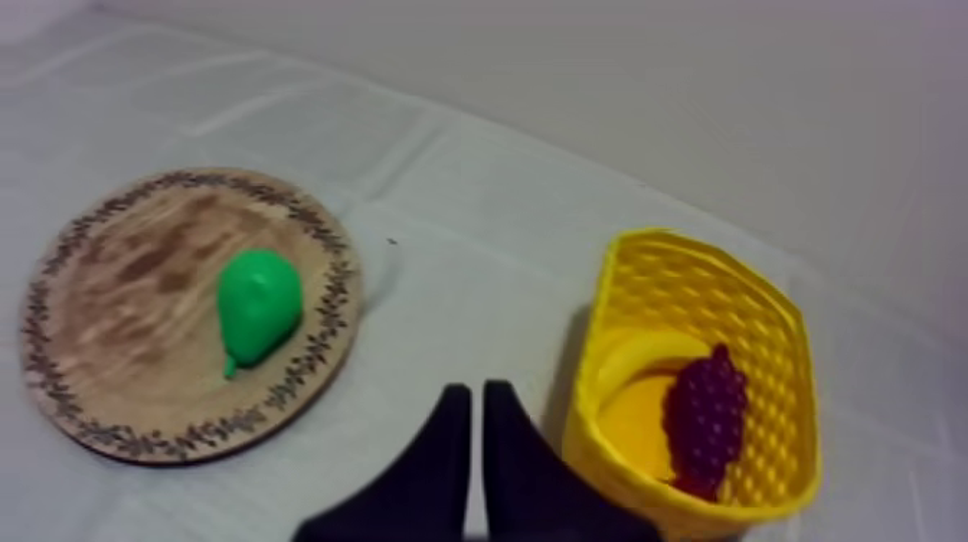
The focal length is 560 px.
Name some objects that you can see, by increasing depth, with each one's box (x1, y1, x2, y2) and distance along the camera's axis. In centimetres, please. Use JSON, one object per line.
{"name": "round wooden plate", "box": [20, 169, 362, 464], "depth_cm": 35.1}
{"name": "green toy pear", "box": [218, 249, 302, 378], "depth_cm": 35.9}
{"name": "purple grape bunch", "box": [664, 343, 748, 502], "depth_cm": 39.3}
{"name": "yellow plastic basket", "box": [562, 229, 821, 541], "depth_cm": 44.2}

